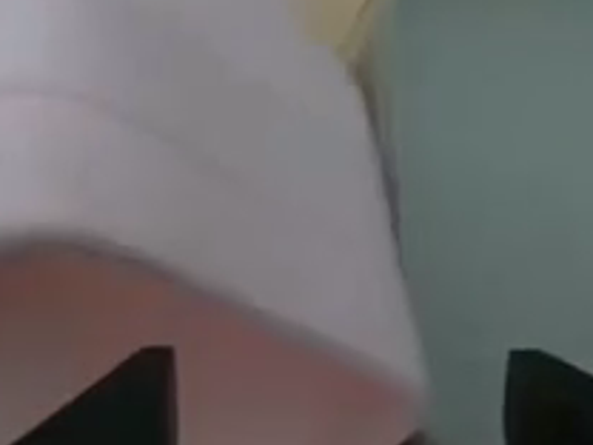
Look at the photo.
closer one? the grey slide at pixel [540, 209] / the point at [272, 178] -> point at [272, 178]
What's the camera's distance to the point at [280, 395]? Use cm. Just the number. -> 14.8
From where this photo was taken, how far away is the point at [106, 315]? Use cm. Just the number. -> 13.2
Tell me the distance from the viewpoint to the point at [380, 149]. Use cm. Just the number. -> 21.5
